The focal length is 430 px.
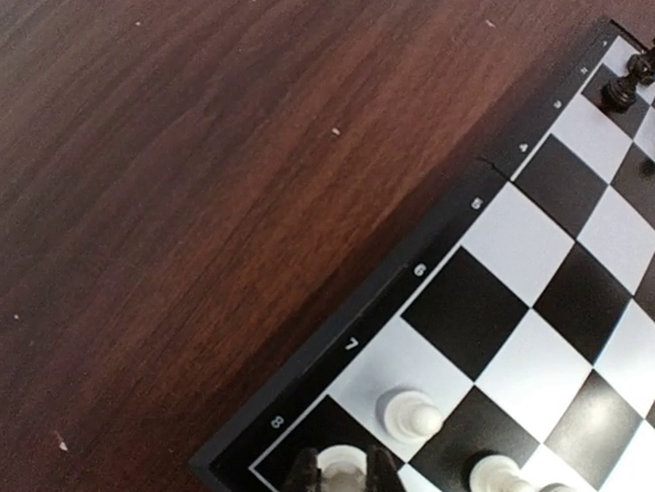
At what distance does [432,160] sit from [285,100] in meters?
0.064

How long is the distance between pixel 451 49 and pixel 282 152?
0.313ft

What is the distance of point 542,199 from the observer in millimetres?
141

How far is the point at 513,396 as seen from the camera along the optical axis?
12.0 cm

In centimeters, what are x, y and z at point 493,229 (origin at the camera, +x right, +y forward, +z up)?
(5.6, 13.7, 0.6)

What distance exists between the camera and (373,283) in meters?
0.131

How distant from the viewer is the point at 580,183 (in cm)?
14.3

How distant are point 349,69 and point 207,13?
0.080m

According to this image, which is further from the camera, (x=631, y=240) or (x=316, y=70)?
(x=316, y=70)

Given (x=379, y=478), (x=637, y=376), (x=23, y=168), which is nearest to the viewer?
(x=379, y=478)

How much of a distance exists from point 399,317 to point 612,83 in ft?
0.481

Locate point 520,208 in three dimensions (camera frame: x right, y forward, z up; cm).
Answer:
(6.7, 13.9, 1.3)

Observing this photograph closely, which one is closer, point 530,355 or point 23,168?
point 530,355

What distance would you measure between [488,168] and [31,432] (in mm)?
197

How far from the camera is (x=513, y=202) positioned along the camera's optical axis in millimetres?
140

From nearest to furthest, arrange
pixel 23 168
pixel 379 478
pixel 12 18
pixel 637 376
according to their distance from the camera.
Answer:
pixel 379 478 → pixel 637 376 → pixel 23 168 → pixel 12 18

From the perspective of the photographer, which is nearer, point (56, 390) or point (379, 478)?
point (379, 478)

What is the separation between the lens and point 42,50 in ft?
0.594

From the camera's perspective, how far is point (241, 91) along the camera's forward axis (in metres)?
0.171

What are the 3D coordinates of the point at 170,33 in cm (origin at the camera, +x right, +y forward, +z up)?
(-7.6, 18.2, 10.2)

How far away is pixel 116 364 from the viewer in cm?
13.6

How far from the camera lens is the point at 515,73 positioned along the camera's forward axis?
17.8 centimetres

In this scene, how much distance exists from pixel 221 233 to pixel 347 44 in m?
0.103
